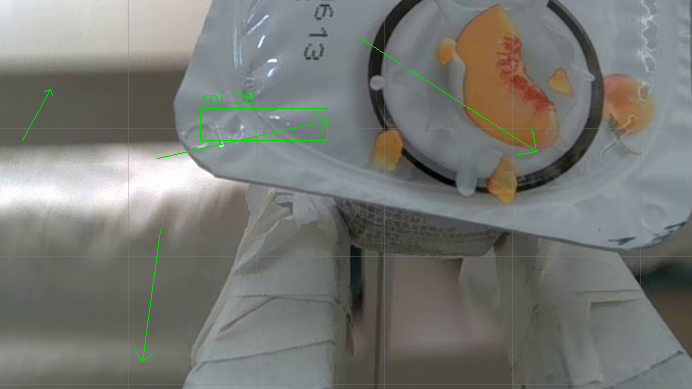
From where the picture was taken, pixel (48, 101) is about four hundred eighty-seven millimetres away.
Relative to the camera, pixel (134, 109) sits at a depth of four hundred ninety-five millimetres.
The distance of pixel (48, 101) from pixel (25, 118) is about thirty-two millimetres.
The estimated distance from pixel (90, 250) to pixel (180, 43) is four hundred sixteen millimetres.
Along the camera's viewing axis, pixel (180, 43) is four hundred seventy-eight millimetres out.
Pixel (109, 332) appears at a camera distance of eight hundred thirty-one millimetres.
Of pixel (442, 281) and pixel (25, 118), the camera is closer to pixel (25, 118).
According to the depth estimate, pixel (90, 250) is seven hundred eighty-six millimetres from the camera.
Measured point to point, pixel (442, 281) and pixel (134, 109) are five hundred fifty-six millimetres apart.
